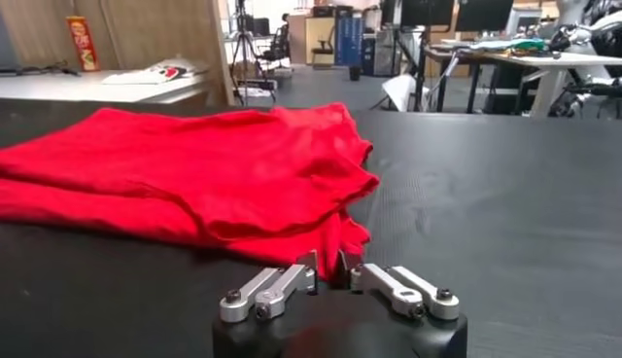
Q1. Guess how far the surface at x=297, y=24 is from the lens. Answer in a sentence.
A1. From the lens, the surface at x=297, y=24 is about 6844 millimetres away.

Q2. Compute the depth of the surface at x=554, y=170 in camera coordinates. Answer in a sentence.
A2. In this image, the depth of the surface at x=554, y=170 is roughly 364 millimetres.

Q3. Hey, which is nearer the camera, the surface at x=204, y=173 or the surface at x=271, y=102? Answer in a sentence.
A3. Of the surface at x=204, y=173 and the surface at x=271, y=102, nearest the camera position is the surface at x=204, y=173.

Q4. From this vantage point, how far off is the surface at x=132, y=65? Answer in a sentence.
A4. The surface at x=132, y=65 has a depth from the camera of 1507 millimetres.

Q5. How much distance separates the camera from the surface at x=133, y=240? Answer in a sentence.
A5. The surface at x=133, y=240 sits 268 millimetres from the camera.

Q6. At what distance from the camera does the surface at x=526, y=242 appear? Answer in a sentence.
A6. The surface at x=526, y=242 has a depth from the camera of 253 millimetres.

Q7. What distance separates the surface at x=554, y=170 from the surface at x=204, y=173? Answer in a sentence.
A7. The Euclidean distance from the surface at x=554, y=170 to the surface at x=204, y=173 measures 398 millimetres.

Q8. how far is the surface at x=133, y=240 from the surface at x=526, y=242 in real life
Answer in a sentence.
A8. Measured point to point, the surface at x=526, y=242 and the surface at x=133, y=240 are 322 millimetres apart.

